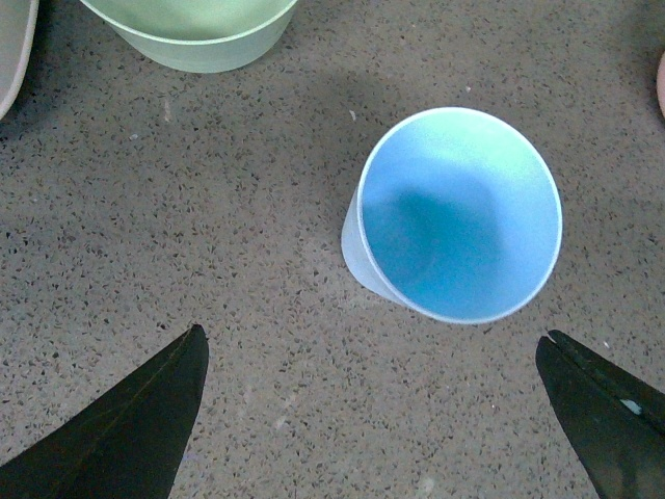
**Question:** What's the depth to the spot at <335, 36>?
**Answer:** The camera is 23.8 cm from the spot at <335, 36>.

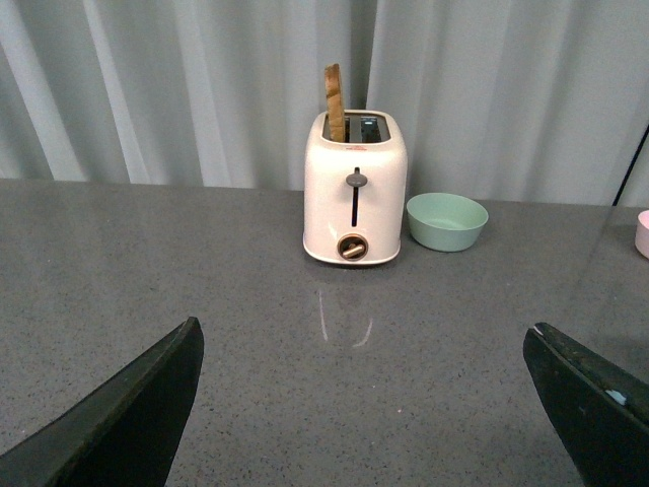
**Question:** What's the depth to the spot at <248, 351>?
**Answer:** The camera is 42.4 cm from the spot at <248, 351>.

